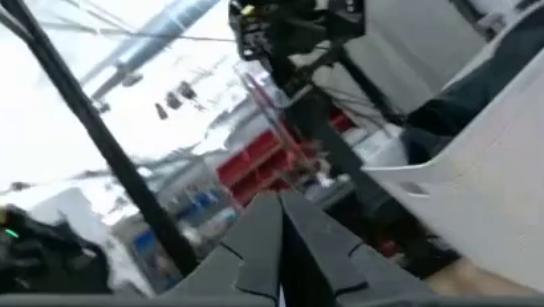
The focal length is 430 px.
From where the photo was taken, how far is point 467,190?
18.81 inches

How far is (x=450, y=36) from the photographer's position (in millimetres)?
2320

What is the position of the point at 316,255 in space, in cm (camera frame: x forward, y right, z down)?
(7.2, 0.7, 1.7)

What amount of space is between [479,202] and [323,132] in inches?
15.33

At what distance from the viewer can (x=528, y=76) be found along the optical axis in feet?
1.48

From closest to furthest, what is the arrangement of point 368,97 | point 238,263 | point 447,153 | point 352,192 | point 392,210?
1. point 238,263
2. point 447,153
3. point 392,210
4. point 352,192
5. point 368,97

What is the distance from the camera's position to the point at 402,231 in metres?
0.78

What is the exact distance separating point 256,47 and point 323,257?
481 mm

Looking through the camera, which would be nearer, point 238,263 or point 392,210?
point 238,263

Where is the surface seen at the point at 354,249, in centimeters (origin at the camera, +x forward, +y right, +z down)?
(7.5, 1.4, 1.6)

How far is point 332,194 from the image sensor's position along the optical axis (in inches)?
47.15

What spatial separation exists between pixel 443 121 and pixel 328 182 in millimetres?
681

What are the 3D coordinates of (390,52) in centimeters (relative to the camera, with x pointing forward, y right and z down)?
(230.2, 61.4, -53.0)

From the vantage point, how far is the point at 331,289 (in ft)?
0.21

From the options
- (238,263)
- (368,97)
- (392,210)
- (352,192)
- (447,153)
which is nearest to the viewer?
(238,263)

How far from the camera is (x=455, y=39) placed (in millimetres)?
2319

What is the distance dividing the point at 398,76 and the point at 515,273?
1.84 m

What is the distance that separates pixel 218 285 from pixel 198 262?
0.79m

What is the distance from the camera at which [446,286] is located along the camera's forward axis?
0.70 meters

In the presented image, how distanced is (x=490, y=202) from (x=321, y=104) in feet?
1.40

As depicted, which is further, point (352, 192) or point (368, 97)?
point (368, 97)

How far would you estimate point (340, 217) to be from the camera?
1.16 metres
